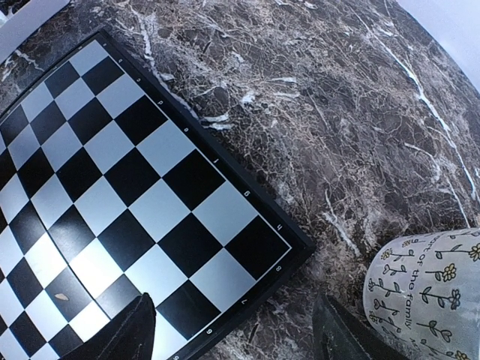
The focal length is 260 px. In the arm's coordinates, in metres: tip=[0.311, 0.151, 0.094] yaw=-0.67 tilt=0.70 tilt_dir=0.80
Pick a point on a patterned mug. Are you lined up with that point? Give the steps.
Patterned mug: pixel (422, 284)
Where the gripper would land if lowered straight down: (225, 286)
Offset right in the image ≈ 0.109 m
Offset up in the image ≈ -0.003 m
Image right, in the arm's axes = (cos(yaw), sin(yaw)) = (cos(-0.67), sin(-0.67)) = (0.784, -0.621)
Image up, in the arm's axes = (-sin(yaw), cos(yaw)) = (0.621, 0.784)
Move = offset right × image right + offset up × image up = 0.109 × (0.784, -0.621) + (-0.003) × (0.621, 0.784) = (0.084, -0.070) m
Goal = tip + move = (0.311, 0.151) + (0.084, -0.070) = (0.395, 0.081) m
Distance to move = √(0.084² + (-0.070)²) = 0.109 m
Lined up (within 0.02 m)? 0.109 ≥ 0.02, so no
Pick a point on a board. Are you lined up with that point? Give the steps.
Board: pixel (125, 204)
Where the gripper would land if lowered straight down: (225, 286)
Offset right in the image ≈ -0.069 m
Offset up in the image ≈ 0.053 m
Image right, in the arm's axes = (cos(yaw), sin(yaw)) = (cos(-0.67), sin(-0.67)) = (0.784, -0.621)
Image up, in the arm's axes = (-sin(yaw), cos(yaw)) = (0.621, 0.784)
Move = offset right × image right + offset up × image up = -0.069 × (0.784, -0.621) + 0.053 × (0.621, 0.784) = (-0.021, 0.084) m
Goal = tip + move = (0.311, 0.151) + (-0.021, 0.084) = (0.290, 0.235) m
Distance to move = √((-0.021)² + 0.084²) = 0.087 m
Lined up (within 0.02 m)? 0.087 ≥ 0.02, so no
